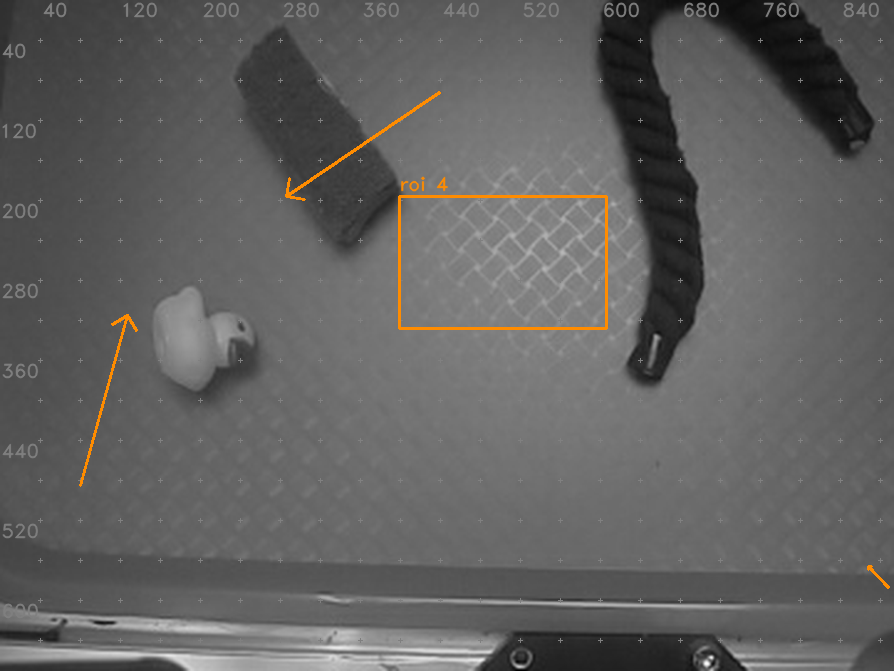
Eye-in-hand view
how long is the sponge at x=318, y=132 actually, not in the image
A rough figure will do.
approx. 7 cm
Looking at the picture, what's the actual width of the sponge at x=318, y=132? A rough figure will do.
approx. 3 cm
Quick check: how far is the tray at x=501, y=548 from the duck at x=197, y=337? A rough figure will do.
approx. 12 cm
